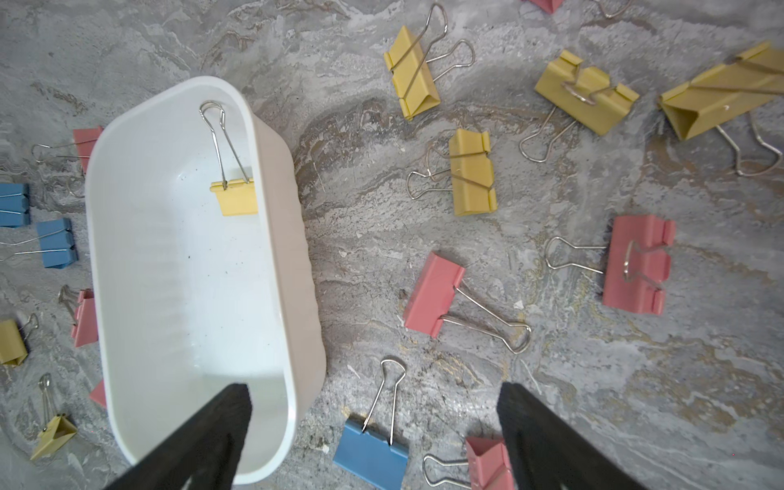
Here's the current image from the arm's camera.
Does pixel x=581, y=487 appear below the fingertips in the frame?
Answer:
Yes.
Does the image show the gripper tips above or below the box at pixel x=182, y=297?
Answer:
In the image, the gripper tips are below the box at pixel x=182, y=297.
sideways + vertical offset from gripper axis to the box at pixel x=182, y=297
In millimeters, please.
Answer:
It's 180 mm to the left and 68 mm down in the gripper's frame.
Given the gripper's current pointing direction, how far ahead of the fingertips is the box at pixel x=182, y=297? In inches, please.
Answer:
Estimated 5.5 in.
